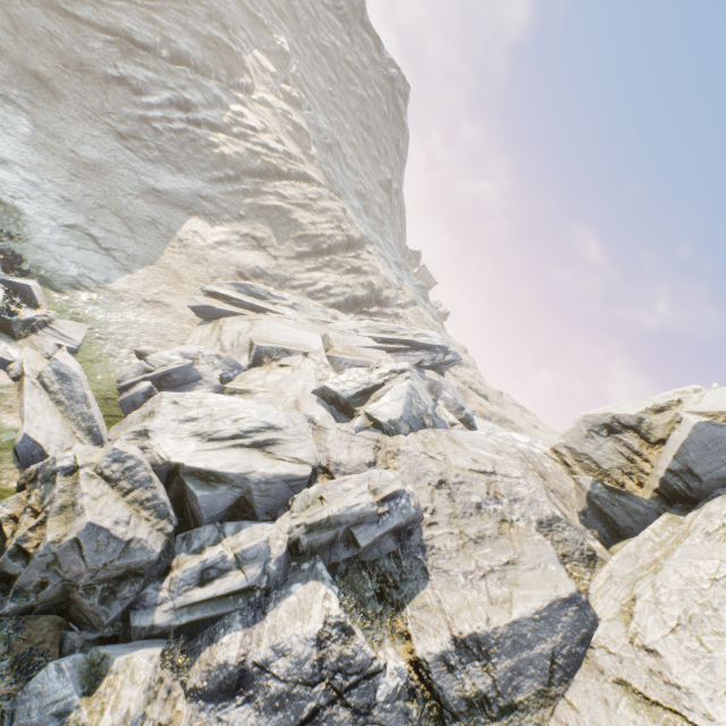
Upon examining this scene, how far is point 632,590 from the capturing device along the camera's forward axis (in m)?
10.3

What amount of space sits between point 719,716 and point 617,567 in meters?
4.53

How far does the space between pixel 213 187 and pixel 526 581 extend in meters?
32.9

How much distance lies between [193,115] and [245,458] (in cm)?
3189

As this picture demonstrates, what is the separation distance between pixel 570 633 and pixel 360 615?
5.76 metres

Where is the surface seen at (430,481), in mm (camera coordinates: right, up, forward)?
(2557, -4490, 13750)

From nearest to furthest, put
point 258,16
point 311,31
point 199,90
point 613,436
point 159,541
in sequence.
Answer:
point 159,541 → point 613,436 → point 199,90 → point 258,16 → point 311,31

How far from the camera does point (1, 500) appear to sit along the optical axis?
8219 mm

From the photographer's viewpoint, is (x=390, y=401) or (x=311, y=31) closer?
(x=390, y=401)

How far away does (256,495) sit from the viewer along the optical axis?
1123cm

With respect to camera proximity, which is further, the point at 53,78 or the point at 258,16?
the point at 258,16

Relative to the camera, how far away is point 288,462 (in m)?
13.0

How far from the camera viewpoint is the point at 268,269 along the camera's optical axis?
29734mm

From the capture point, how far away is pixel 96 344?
14.8 meters

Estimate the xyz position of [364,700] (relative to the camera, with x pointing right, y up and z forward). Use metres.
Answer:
(0.04, -7.66, 8.23)

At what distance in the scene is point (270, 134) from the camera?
4084 centimetres

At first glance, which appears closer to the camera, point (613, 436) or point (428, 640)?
point (428, 640)

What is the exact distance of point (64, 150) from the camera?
66.8ft

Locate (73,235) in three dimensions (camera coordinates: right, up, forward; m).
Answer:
(-14.07, 6.20, 17.62)

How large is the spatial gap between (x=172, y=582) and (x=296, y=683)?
12.3ft

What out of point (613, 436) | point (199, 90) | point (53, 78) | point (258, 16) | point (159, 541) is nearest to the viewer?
point (159, 541)

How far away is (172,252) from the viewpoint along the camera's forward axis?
2302cm

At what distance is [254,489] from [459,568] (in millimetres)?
6749
